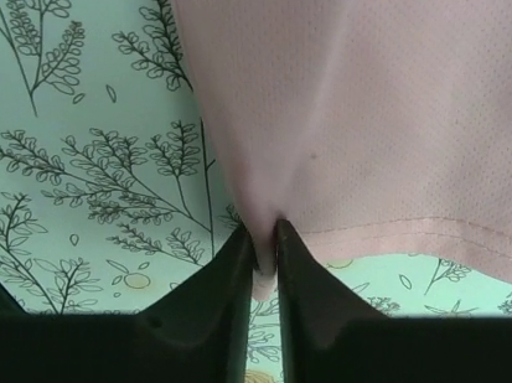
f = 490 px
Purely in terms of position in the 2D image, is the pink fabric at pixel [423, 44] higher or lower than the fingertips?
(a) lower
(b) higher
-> (b)
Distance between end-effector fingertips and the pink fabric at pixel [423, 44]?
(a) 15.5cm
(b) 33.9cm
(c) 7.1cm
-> (c)
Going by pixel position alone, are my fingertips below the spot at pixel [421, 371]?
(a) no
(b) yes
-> (a)
